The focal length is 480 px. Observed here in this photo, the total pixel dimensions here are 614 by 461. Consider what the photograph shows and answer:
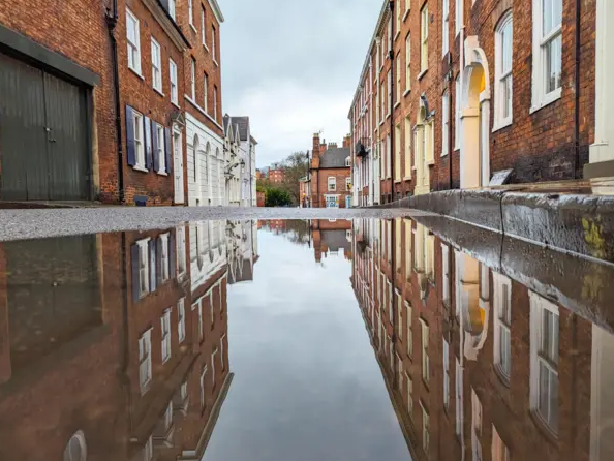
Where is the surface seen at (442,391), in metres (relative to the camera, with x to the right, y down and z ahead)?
(0.30, 0.36, 1.08)

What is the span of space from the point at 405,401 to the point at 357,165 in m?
36.1

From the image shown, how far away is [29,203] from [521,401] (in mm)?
9123

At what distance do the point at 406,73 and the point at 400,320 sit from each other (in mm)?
17667

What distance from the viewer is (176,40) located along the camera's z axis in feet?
60.7

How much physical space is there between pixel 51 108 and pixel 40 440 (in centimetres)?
1084

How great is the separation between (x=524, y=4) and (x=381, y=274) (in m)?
6.95

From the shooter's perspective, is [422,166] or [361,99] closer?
[422,166]

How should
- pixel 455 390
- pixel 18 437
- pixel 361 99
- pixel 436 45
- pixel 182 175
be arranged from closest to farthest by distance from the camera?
1. pixel 18 437
2. pixel 455 390
3. pixel 436 45
4. pixel 182 175
5. pixel 361 99

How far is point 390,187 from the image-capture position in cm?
2225

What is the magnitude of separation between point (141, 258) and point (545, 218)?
2.69 meters

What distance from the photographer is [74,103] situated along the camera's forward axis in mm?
11063

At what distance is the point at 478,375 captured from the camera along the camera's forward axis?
3.77ft

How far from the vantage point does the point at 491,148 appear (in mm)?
9568

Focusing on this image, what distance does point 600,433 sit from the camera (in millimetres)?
833

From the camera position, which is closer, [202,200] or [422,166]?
[422,166]

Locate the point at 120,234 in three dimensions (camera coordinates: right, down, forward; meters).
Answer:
(-1.78, 0.03, 4.59)

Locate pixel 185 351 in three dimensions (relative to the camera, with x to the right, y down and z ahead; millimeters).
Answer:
(-335, 335, 1326)

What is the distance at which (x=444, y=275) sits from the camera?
8.24ft

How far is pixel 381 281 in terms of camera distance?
2.48 metres

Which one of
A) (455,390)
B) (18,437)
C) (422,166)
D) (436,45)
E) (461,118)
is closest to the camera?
(18,437)

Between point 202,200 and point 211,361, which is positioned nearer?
point 211,361

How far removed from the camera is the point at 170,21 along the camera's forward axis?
16890mm
